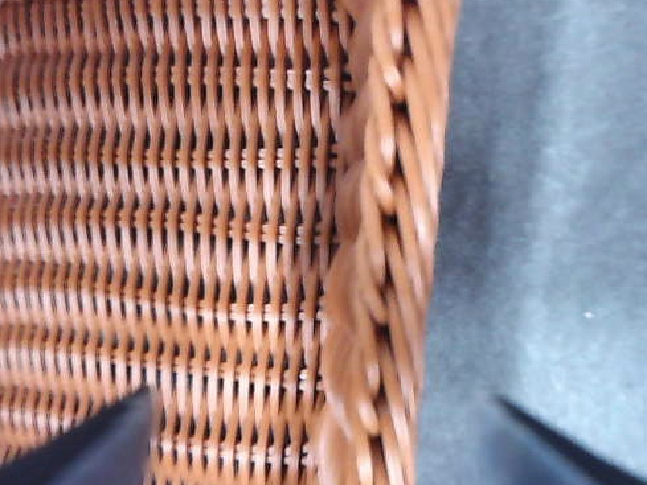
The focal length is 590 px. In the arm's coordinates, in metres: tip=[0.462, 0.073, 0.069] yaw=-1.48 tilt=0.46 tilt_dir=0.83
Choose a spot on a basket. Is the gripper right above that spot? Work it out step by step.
Basket: at (167, 173)
Where the gripper would land: (334, 394)
Error right in the picture ≈ -0.065 m
Error up in the picture ≈ 0.058 m
Picture right, in the arm's axes = (cos(yaw), sin(yaw)) = (cos(-1.48), sin(-1.48)) = (0.091, -0.996)
Picture up, in the arm's axes = (-sin(yaw), cos(yaw)) = (0.996, 0.091)
Move = error right × picture right + error up × picture up = -0.065 × (0.091, -0.996) + 0.058 × (0.996, 0.091) = (0.052, 0.070) m
Goal = tip + move = (0.462, 0.073) + (0.052, 0.070) = (0.514, 0.143) m
Length of the move = √(0.052² + 0.070²) = 0.087 m
Lined up (within 0.02 m)? 0.087 ≥ 0.02, so no
